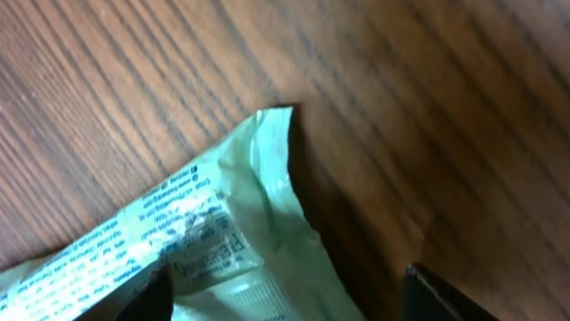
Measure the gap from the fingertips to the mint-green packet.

0.7 cm

